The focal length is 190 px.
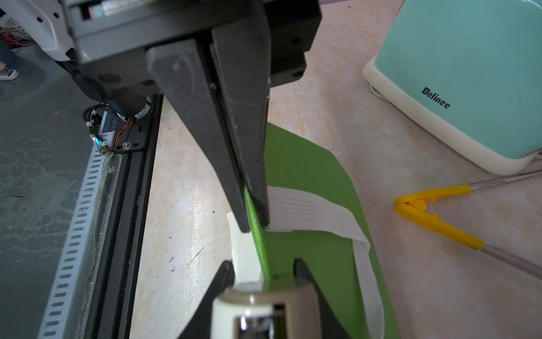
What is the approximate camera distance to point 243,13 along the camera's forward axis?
0.07 metres

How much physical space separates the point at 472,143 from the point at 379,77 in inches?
7.05

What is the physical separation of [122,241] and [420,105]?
0.55 meters

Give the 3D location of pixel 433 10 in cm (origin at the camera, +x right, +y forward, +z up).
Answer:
(23.1, 25.8, 19.5)

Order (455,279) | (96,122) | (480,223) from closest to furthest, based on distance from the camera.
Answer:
1. (455,279)
2. (480,223)
3. (96,122)

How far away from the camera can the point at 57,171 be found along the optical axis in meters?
0.37

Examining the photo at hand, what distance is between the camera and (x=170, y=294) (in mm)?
277

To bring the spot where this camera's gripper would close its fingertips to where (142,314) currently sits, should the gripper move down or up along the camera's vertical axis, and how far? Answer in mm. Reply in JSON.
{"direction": "down", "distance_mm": 149}

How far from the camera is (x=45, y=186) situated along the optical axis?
1.166ft

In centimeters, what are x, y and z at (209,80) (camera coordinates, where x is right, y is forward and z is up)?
(-2.2, 7.6, 3.1)

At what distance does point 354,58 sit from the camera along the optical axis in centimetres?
43.8

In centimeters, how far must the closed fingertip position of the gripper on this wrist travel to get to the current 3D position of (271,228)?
2.1

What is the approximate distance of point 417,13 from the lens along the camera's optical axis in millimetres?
274

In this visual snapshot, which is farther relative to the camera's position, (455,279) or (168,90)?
(455,279)

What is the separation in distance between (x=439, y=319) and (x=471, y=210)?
0.527 ft

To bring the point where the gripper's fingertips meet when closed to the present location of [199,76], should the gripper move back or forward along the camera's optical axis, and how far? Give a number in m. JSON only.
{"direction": "back", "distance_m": 0.022}

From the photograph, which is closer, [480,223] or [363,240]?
[363,240]

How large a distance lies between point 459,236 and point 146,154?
0.52m

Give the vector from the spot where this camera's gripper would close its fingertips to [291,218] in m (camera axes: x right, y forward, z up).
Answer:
(0.016, 0.024, 0.019)

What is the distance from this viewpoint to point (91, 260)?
0.30 metres

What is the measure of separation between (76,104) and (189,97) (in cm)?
55.1

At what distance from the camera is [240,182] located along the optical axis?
3.50 inches

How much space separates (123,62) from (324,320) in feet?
0.38

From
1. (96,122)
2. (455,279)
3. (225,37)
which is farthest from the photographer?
(96,122)

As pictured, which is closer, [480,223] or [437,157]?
[480,223]

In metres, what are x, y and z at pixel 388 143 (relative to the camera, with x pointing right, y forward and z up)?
(0.227, 0.347, 0.034)

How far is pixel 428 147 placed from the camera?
0.34m
